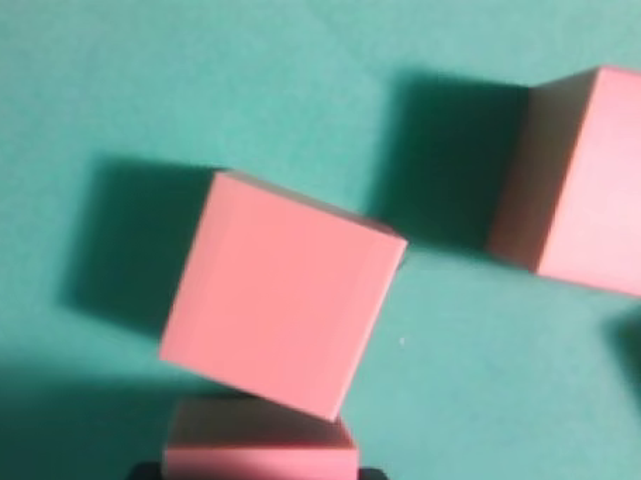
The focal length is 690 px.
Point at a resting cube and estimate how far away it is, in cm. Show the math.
Position in the image: (288, 275)
Endpoints: (244, 389), (313, 201)
Size in the image = sqrt((313 - 244)**2 + (389 - 201)**2) = 200 px
Actual size ~ 3.1 cm
Depth = focal length * actual size / size in the image = 690 * 3.1 / 200 = 10.7 cm
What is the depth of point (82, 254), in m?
0.135
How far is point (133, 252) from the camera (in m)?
0.135
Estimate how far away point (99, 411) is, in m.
0.142
